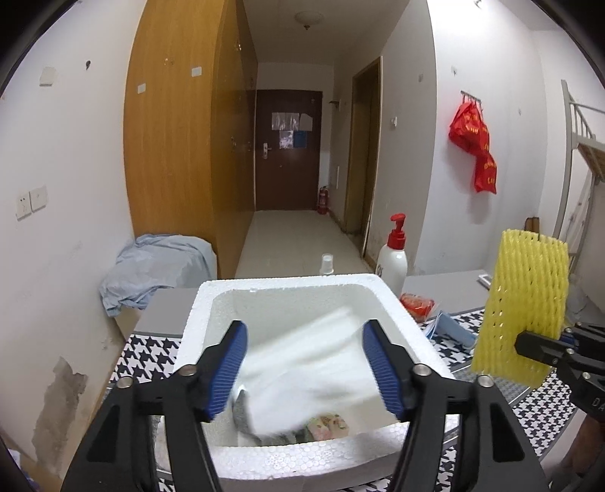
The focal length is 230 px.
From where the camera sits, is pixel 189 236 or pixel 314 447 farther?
pixel 189 236

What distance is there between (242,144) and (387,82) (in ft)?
5.08

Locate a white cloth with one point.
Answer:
[303, 363]

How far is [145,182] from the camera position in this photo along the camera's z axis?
3.586ft

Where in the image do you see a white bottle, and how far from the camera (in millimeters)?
[393,262], 329 millimeters

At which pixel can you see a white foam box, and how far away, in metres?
[287,460], 0.079 metres

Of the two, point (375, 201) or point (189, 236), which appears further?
point (375, 201)

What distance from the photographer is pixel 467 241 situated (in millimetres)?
1416

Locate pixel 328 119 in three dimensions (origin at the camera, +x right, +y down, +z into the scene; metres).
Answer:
(0.380, -2.310, 3.221)

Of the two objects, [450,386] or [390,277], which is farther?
[390,277]

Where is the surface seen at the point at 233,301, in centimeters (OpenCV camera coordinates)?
(-6.7, 3.6, 20.9)

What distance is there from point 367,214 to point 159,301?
2.18 m

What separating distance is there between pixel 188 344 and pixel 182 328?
10.82 inches

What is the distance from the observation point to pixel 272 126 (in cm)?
319.3

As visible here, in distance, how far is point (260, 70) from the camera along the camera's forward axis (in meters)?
2.71

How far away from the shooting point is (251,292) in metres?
0.21

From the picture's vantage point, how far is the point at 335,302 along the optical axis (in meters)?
0.23

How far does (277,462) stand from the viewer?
0.08 metres

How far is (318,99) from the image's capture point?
9.996 feet

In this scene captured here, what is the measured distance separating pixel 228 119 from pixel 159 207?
82.9cm
